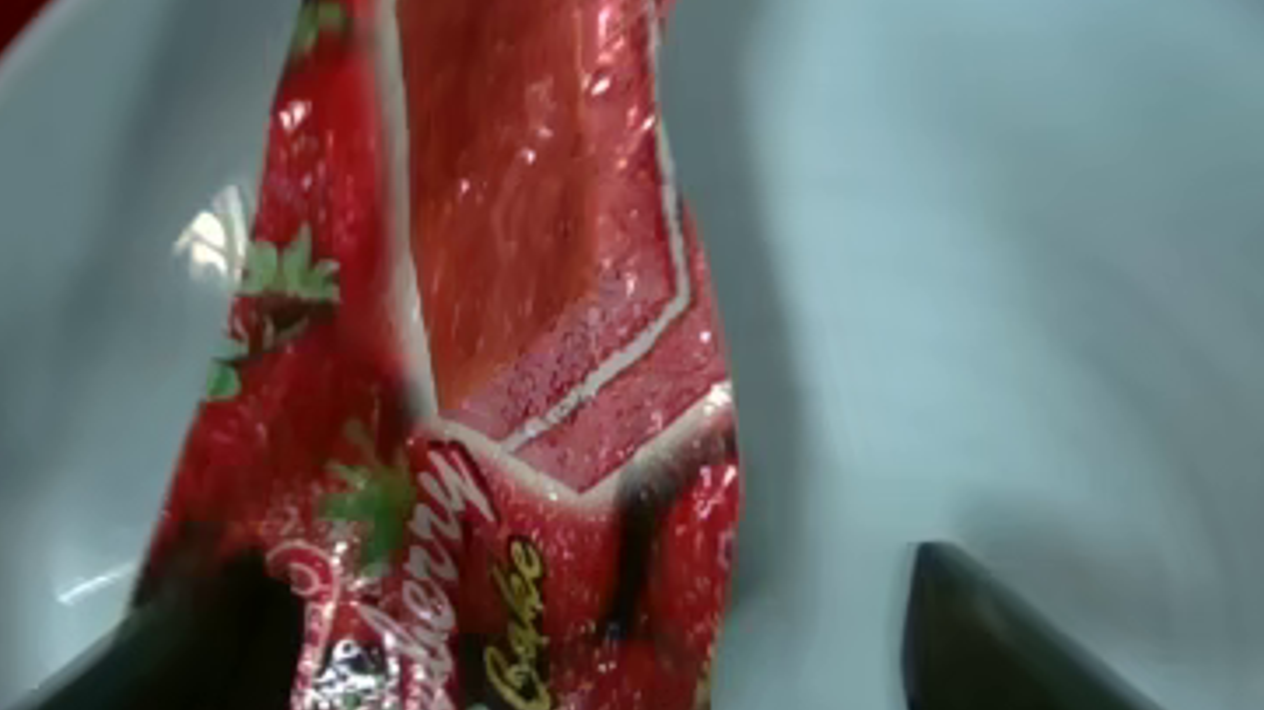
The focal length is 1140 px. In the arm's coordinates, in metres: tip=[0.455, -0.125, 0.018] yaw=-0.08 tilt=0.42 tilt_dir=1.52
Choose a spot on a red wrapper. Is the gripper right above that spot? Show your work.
Red wrapper: pixel (463, 445)
Where the gripper would land: (589, 604)
Gap right in the image ~ -0.010 m
Gap up in the image ~ 0.014 m
Image right, in the arm's axes = (cos(yaw), sin(yaw)) = (cos(-0.08), sin(-0.08)) = (0.997, -0.080)
Image up, in the arm's axes = (-sin(yaw), cos(yaw)) = (0.080, 0.997)
Move = gap right * image right + gap up * image up = -0.010 * (0.997, -0.080) + 0.014 * (0.080, 0.997) = (-0.009, 0.015) m
Target = tip + move = (0.455, -0.125) + (-0.009, 0.015) = (0.446, -0.110) m
Distance to move = sqrt((-0.009)**2 + 0.015**2) = 0.017 m
Lined up (within 0.02 m)? 0.017 < 0.02, so yes
